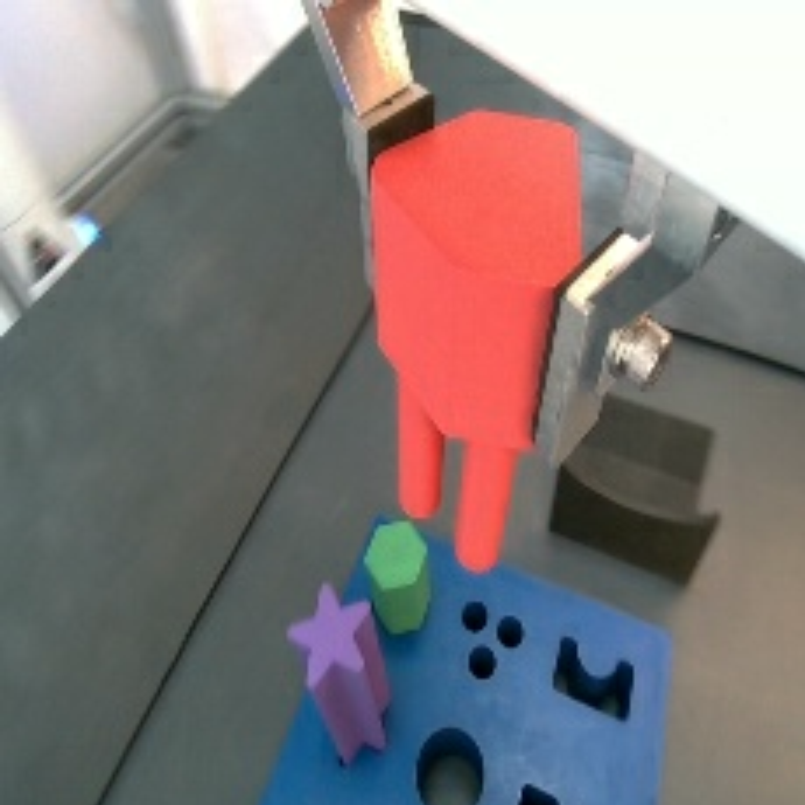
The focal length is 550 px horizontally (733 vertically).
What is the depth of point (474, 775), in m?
0.387
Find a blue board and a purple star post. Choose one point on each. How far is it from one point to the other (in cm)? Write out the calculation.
Blue board: pixel (537, 698), depth ≈ 36.5 cm
Purple star post: pixel (348, 680), depth ≈ 28.9 cm
Difference across the image ≈ 11.8 cm
Depth difference = 36.5 − 28.9 = 7.6 cm
Straight-line distance = √(difference across the image² + depth difference²) = √(11.8² + 7.6²) = 14.0 cm
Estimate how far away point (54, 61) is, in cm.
78.9
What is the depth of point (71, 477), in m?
0.404
